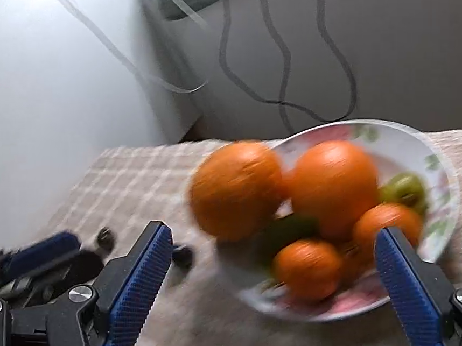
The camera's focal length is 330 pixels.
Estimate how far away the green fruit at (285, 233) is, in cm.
20.8
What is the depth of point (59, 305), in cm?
6.4
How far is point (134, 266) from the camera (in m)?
0.09
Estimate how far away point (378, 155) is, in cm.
26.2
